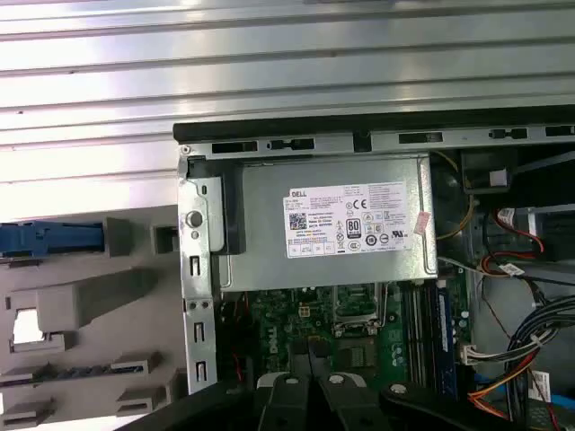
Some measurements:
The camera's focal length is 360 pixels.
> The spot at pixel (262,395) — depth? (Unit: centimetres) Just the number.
11.1
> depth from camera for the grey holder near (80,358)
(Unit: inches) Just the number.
14.2
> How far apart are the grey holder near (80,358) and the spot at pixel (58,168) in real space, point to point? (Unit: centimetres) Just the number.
20.1
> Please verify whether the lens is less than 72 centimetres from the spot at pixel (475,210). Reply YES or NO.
YES.
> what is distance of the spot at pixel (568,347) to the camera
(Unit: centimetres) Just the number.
38.1
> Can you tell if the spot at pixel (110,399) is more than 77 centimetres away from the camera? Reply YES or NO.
NO.
